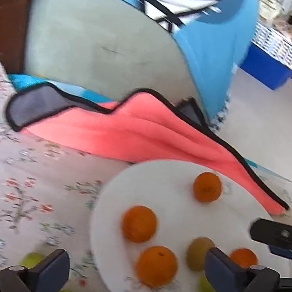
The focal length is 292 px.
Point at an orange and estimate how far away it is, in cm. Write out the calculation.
Position in the image: (156, 265)
Endpoints: (146, 285), (166, 248)
Size in the image = √((166 − 146)² + (285 − 248)²) = 42 px
True size ≈ 3.4 cm
Depth = focal length × true size / size in the image = 292 × 3.4 / 42 = 23.6 cm
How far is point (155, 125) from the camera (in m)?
0.334
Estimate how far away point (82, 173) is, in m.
0.303
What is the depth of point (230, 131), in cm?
111.3
